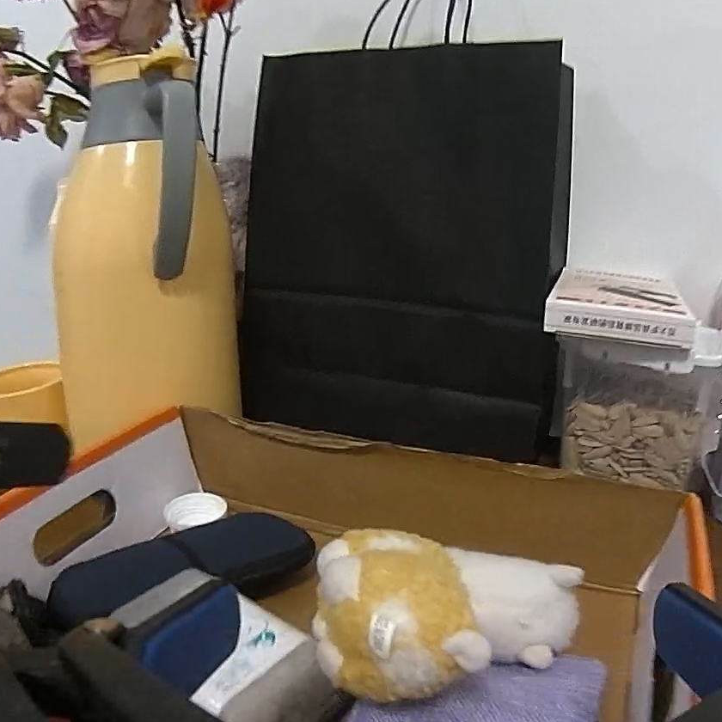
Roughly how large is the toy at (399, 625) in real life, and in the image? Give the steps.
True size ≈ 5.4 cm
Endpoints: (389, 548), (409, 699)
Size in pixels = √((409 - 389)² + (699 - 548)²) = 152 px
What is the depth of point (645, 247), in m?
0.518
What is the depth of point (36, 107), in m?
0.417
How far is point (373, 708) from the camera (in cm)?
22.1
